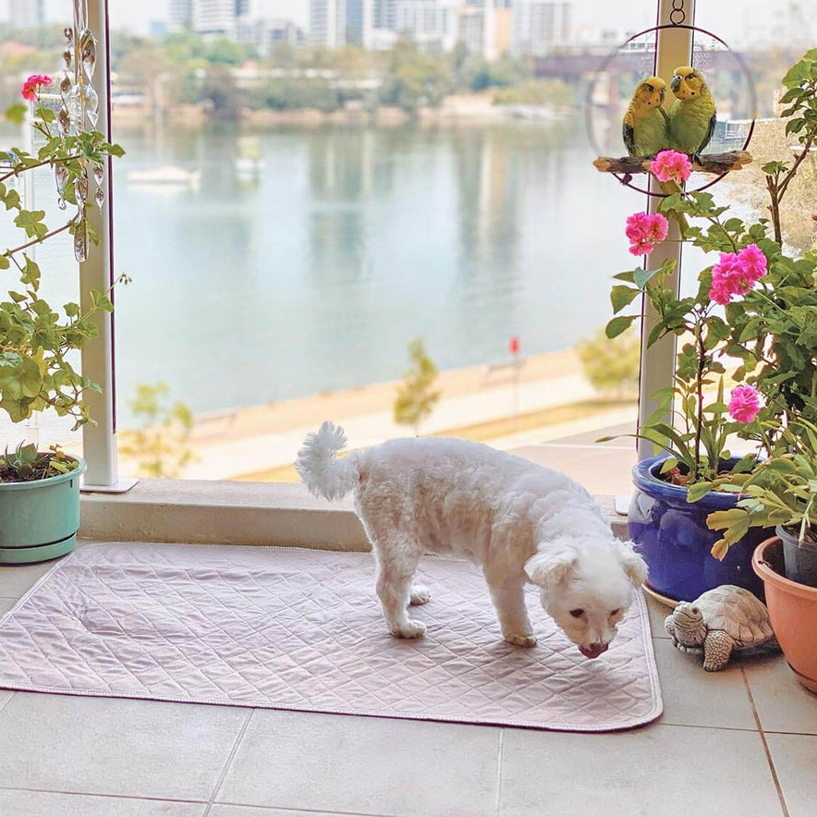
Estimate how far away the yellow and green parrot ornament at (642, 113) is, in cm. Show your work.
Opposite edges: (645, 77), (648, 159)
Physical size ≈ 17.4 cm
Size in the image = √((648 − 645)² + (159 − 77)²) = 82 px
Focal length ≈ 1180 px
Distance from the camera = focal length × physical size ÷ size in the image = 1180 × 17.4 ÷ 82 = 250.4 cm
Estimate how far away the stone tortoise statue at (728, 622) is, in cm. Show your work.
Opposite edges: (673, 644), (766, 608)
Physical size ≈ 19.6 cm
Size in the image = √((766 − 673)² + (644 − 608)²) = 100 px
Distance from the camera = focal length × physical size ÷ size in the image = 1180 × 19.6 ÷ 100 = 231.3 cm
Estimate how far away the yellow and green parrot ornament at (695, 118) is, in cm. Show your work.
Opposite edges: (693, 68), (693, 159)
Physical size ≈ 19.2 cm
Size in the image = 159 − 68 = 91 px
Distance from the camera = focal length × physical size ÷ size in the image = 1180 × 19.2 ÷ 91 = 249.0 cm
